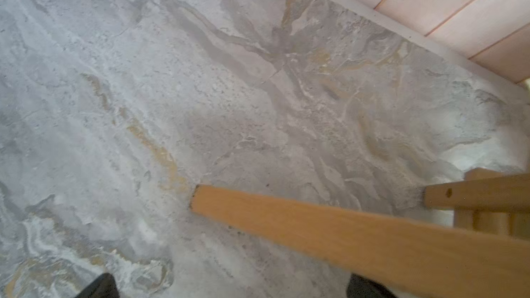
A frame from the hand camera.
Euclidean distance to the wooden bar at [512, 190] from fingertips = 18.2 centimeters.
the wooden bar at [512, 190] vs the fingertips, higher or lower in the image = Higher.
